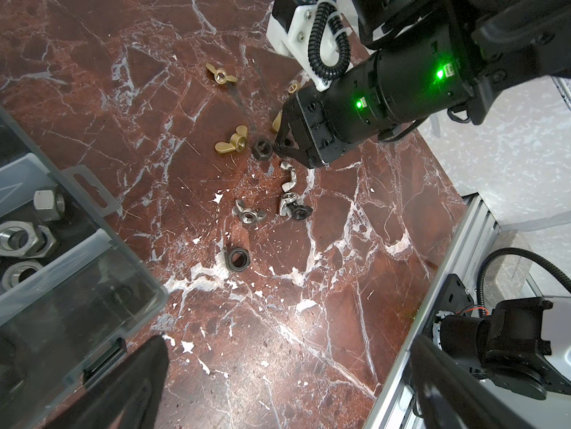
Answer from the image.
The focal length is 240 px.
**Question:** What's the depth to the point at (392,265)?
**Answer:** 14.5 in or so.

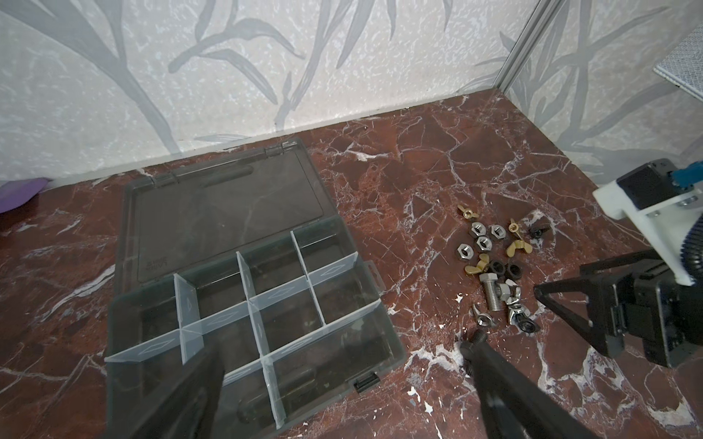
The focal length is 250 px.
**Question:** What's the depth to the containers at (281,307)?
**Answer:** 13.5 in or so.

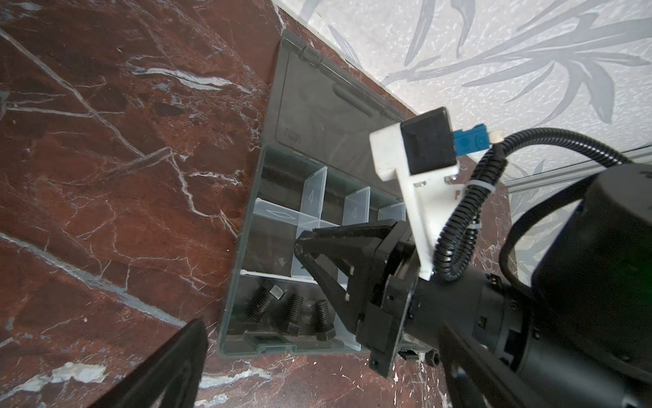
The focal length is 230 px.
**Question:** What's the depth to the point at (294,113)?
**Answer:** 13.4 in or so.

